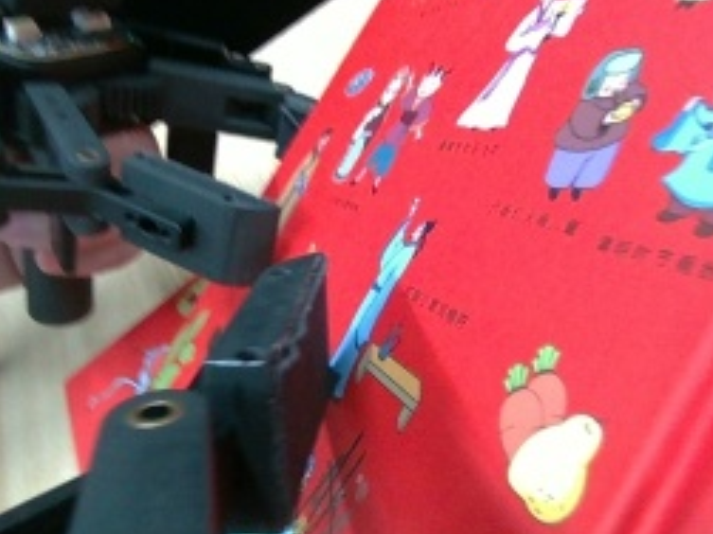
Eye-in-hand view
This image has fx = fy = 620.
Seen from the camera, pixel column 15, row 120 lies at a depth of 184 mm.
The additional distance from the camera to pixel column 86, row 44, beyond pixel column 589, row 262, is 140 mm.
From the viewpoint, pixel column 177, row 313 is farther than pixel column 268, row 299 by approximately 155 mm.
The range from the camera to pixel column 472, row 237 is 85 mm.
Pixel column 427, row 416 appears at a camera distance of 77 mm.
